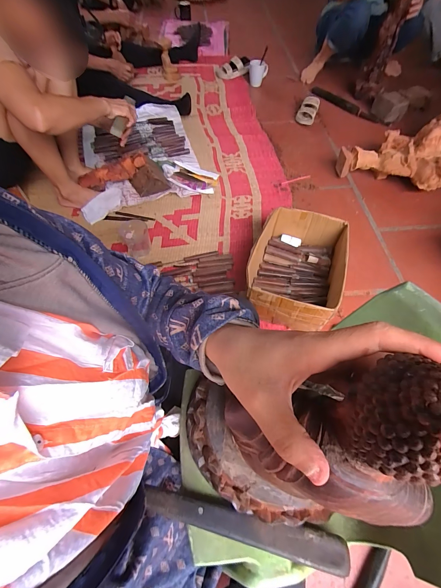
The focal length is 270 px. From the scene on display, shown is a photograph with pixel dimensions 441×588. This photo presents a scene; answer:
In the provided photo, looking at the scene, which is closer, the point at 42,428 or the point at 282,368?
the point at 282,368

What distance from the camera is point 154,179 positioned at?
1.01 metres

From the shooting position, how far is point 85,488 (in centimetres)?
21.2

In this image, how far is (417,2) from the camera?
3.601ft

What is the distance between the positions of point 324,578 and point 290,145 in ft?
4.60

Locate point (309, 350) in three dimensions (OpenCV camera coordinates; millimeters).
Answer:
(53, 34, 161)

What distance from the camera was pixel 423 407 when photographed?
112 millimetres

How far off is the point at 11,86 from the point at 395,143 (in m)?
1.26

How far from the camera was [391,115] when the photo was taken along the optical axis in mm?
1264

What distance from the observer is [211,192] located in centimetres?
105.3

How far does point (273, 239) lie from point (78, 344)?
0.77m

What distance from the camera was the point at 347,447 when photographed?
0.15m

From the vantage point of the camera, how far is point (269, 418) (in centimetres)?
16.2

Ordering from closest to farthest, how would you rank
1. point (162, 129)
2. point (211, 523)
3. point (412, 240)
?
point (211, 523) < point (412, 240) < point (162, 129)

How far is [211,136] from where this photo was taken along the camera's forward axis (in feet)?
4.04

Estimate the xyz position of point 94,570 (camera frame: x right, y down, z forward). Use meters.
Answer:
(-0.098, 0.215, 0.211)

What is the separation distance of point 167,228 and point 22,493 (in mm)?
860

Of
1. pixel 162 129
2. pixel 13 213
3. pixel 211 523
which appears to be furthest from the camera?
pixel 162 129

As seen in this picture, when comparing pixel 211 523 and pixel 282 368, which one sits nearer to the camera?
pixel 282 368

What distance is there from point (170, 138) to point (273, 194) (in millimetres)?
542

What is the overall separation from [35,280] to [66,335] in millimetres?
48

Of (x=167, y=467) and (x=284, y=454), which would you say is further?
(x=167, y=467)

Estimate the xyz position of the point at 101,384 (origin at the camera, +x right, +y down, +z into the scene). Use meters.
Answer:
(-0.104, 0.079, 0.238)
